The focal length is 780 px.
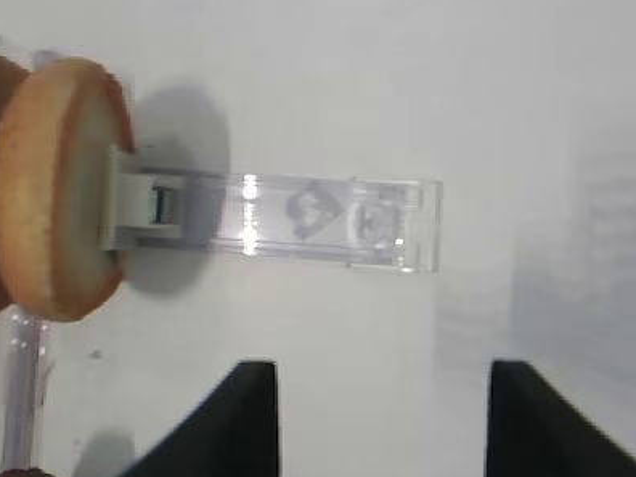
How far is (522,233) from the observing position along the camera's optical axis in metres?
0.311

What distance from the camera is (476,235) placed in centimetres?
31.5

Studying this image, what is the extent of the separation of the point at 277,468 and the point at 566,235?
219 millimetres

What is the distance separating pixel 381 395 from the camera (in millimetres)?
321

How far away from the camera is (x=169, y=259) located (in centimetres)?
33.7

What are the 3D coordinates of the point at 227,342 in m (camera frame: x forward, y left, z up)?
(0.333, 0.038, -0.044)

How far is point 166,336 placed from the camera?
337 millimetres

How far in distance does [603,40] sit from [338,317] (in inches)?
6.07

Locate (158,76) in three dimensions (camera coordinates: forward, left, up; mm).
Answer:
(340, 67, 68)

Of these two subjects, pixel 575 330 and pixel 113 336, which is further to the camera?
pixel 113 336

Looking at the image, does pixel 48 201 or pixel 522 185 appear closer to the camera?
pixel 48 201

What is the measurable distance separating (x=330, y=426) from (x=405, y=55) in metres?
0.156

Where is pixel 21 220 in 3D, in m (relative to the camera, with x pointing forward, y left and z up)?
(0.249, 0.090, 0.005)

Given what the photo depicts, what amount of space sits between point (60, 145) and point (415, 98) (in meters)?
0.140

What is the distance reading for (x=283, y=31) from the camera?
1.084ft

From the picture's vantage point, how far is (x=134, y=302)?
0.340 m

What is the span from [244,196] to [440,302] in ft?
0.305

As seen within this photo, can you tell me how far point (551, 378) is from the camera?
0.309 metres

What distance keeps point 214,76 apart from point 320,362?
0.128m

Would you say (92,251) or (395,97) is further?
(395,97)

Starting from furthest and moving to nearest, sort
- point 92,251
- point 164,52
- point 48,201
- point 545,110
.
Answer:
point 164,52 > point 545,110 > point 92,251 > point 48,201

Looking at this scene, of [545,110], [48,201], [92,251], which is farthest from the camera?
[545,110]

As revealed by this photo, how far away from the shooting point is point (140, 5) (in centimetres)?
34.2
